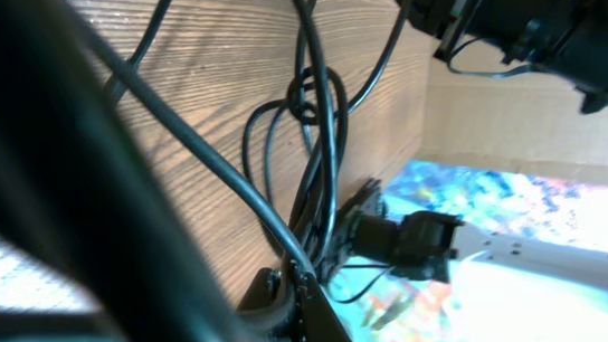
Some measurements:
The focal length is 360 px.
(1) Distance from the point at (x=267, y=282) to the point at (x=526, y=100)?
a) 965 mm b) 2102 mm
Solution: a
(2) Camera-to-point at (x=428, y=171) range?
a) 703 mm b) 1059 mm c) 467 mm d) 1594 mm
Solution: b
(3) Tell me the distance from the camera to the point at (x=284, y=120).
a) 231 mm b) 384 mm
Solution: b
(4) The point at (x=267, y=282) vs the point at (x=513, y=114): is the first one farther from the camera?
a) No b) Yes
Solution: a
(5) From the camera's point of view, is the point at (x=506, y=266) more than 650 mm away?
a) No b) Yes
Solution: a
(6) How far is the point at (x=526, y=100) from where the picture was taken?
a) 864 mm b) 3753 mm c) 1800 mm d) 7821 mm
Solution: a
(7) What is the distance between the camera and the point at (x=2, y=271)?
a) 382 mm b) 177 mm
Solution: b
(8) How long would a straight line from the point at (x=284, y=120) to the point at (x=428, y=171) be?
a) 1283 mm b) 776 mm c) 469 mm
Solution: b
